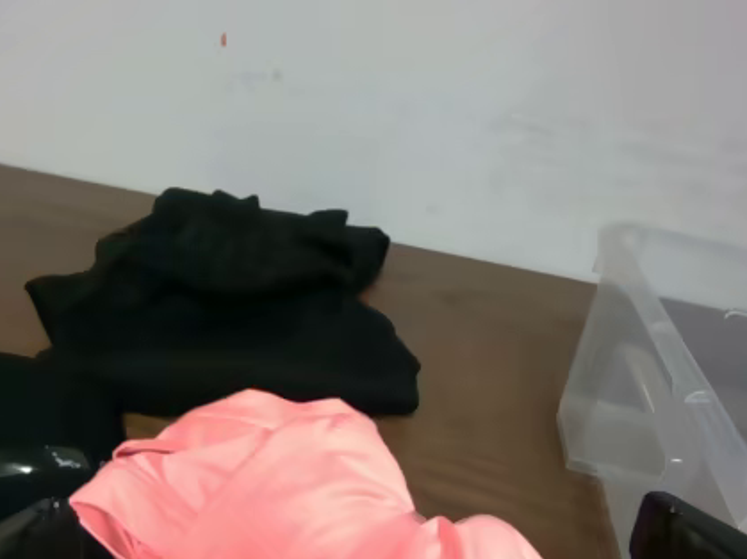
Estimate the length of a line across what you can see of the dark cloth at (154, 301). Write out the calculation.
True size ≈ 21.3 cm
Edge pixels: (34, 301), (359, 301)
Apparent size = 359 - 34 = 325 px
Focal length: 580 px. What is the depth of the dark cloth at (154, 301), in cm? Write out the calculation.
Depth = focal length · true size / apparent size = 580 · 21.3 / 325 = 38.0 cm
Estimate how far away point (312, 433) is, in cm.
28.6
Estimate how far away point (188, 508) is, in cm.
23.9
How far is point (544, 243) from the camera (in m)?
0.599
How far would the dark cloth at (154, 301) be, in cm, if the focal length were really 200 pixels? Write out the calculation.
Depth = focal length · true size / apparent size = 200 · 21.3 / 325 = 13.1 cm
